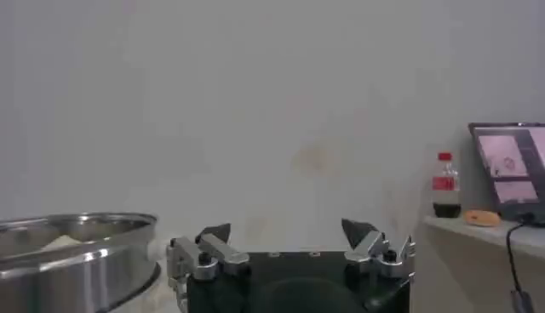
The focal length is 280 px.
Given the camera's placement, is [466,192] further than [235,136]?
Yes

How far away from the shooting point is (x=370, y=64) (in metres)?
0.794

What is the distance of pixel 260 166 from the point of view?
29.10 inches

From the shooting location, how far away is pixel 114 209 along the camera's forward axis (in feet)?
2.222

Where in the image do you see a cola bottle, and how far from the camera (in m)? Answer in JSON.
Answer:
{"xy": [444, 186], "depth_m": 0.752}

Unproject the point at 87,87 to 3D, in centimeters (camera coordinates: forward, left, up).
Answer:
(65.7, 44.8, 17.5)

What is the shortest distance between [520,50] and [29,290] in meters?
1.285

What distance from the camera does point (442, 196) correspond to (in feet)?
2.480

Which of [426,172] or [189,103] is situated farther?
[426,172]

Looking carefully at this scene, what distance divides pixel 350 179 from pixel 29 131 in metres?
0.809

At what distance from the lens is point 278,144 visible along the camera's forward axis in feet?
2.451

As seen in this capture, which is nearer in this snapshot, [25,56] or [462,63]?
[25,56]

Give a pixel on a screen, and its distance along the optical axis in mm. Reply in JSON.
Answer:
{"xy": [510, 161], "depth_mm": 812}

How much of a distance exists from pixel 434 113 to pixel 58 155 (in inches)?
40.20

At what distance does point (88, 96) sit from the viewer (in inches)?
25.91

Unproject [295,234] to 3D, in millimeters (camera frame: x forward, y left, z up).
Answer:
(753, -55, -200)

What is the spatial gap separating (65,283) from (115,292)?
0.051 metres

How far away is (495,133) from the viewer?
2.747 ft

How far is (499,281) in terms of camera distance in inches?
32.46
